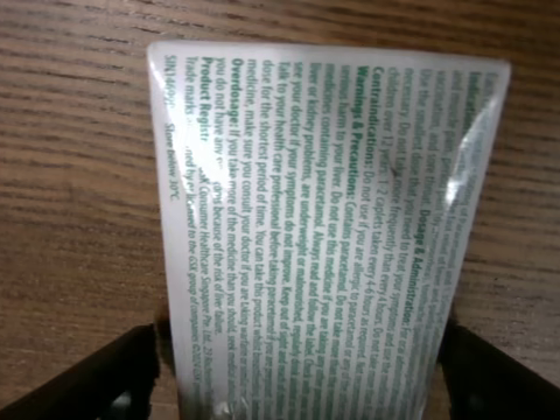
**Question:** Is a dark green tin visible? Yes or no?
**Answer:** no

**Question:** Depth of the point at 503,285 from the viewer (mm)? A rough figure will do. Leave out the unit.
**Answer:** 89

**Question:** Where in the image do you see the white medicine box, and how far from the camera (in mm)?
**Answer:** 314,210, 59 millimeters

